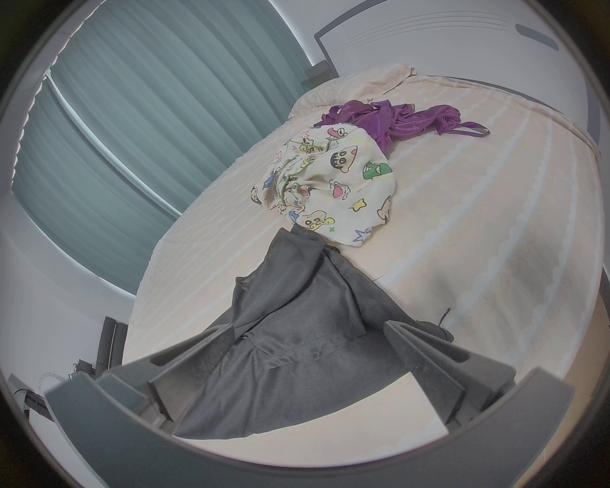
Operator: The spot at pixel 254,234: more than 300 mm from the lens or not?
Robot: Yes.
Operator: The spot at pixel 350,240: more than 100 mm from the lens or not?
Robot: Yes.
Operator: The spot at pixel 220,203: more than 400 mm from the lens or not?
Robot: Yes.
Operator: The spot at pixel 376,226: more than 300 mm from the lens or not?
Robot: No.
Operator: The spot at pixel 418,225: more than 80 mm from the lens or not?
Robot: Yes.
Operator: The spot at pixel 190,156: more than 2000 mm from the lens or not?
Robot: No.
